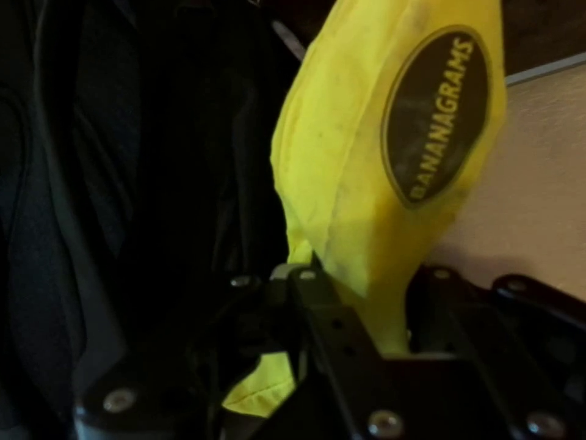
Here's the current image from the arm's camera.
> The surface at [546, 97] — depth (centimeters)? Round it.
38 cm
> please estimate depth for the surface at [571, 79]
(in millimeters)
371 mm
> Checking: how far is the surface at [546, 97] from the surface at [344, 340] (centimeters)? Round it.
37 cm
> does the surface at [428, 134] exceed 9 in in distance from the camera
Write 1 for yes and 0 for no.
0
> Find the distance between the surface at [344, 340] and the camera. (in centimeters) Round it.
9 cm
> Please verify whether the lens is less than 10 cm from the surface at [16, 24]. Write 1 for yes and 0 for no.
0
